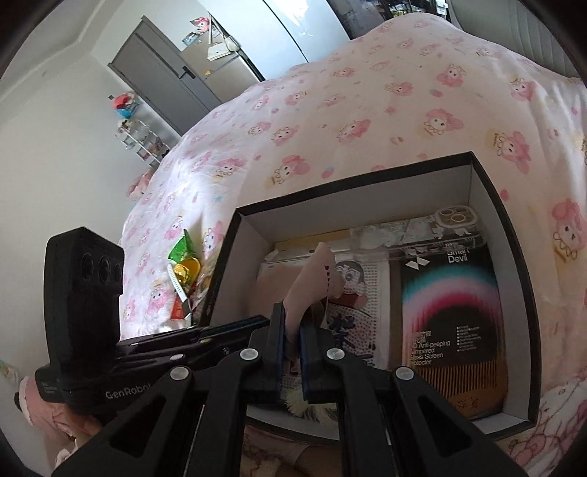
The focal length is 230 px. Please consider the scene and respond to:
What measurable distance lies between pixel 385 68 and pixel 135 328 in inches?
39.60

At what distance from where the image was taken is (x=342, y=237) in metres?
0.280

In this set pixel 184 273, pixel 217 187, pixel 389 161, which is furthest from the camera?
pixel 217 187

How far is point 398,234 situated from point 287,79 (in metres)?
0.822

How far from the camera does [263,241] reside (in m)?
0.328

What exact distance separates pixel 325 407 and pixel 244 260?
201mm

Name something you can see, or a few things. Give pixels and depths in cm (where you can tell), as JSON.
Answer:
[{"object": "screen protector pack", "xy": [451, 323], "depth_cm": 15.5}, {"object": "shelf rack", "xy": [143, 139], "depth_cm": 185.8}, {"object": "beige-pink sock", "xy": [315, 279]}, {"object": "clear phone case", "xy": [440, 235]}]

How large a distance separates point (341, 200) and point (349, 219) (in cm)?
3.3

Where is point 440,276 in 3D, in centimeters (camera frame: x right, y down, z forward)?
(14.2, 2.4, 17.9)

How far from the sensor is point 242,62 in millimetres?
1324

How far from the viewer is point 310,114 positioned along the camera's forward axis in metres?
0.523

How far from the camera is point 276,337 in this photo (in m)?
0.090

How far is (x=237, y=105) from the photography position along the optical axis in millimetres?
860

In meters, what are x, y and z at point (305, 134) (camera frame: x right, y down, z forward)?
(0.033, -0.270, 0.475)

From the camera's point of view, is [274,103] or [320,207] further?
[274,103]

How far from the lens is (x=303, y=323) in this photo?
102 millimetres

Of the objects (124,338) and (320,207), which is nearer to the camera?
(320,207)

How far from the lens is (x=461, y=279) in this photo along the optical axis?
16.6 centimetres
